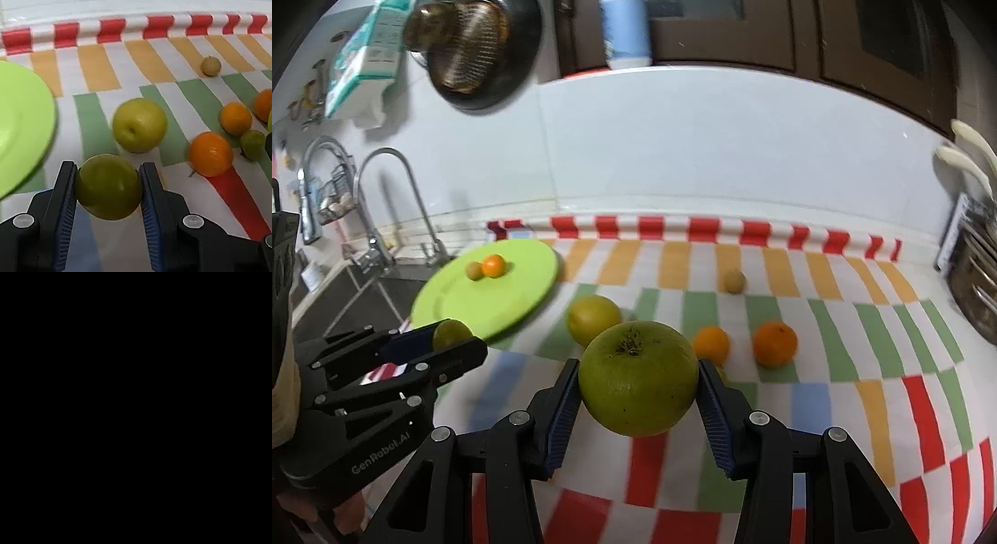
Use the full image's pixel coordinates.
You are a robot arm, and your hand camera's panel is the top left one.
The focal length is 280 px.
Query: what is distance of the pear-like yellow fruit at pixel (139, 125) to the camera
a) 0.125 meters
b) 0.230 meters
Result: b) 0.230 meters
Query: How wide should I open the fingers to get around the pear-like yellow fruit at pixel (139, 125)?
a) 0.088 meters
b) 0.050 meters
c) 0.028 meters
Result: b) 0.050 meters
